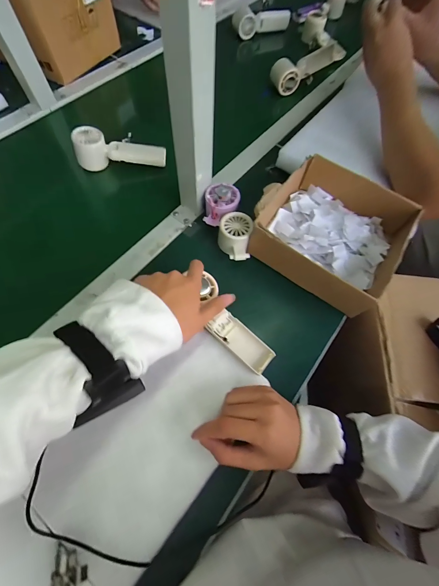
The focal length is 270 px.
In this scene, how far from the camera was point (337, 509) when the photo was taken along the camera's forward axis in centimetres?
39.6

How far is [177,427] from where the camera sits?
32.1cm

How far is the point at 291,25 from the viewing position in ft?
2.49

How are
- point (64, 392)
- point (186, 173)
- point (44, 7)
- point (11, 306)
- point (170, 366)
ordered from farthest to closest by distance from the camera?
point (11, 306) → point (44, 7) → point (186, 173) → point (170, 366) → point (64, 392)

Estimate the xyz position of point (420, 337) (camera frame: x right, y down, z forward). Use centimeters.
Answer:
(32.0, 7.1, 42.4)

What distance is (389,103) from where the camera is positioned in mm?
476

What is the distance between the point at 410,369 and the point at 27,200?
0.94 metres

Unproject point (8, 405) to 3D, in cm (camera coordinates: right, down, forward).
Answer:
(-13.1, 7.0, 16.5)

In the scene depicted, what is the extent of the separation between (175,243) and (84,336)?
0.845 feet

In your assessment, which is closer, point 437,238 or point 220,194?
point 220,194

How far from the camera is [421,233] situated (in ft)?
2.27

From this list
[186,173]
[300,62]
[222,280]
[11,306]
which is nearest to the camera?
[186,173]

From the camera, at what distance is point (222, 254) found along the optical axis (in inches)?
17.62

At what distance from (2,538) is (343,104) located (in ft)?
3.05

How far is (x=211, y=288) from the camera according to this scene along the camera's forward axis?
0.36 metres

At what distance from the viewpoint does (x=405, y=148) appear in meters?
0.45

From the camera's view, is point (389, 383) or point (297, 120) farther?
point (297, 120)

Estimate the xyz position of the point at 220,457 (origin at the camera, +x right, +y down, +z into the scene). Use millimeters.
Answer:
(1, 174, 282)

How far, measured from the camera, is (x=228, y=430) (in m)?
0.27

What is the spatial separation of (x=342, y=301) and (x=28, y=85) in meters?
0.72

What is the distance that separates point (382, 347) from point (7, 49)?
32.28 inches

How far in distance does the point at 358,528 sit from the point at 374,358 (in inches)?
9.94

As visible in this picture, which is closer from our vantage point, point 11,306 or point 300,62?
point 300,62
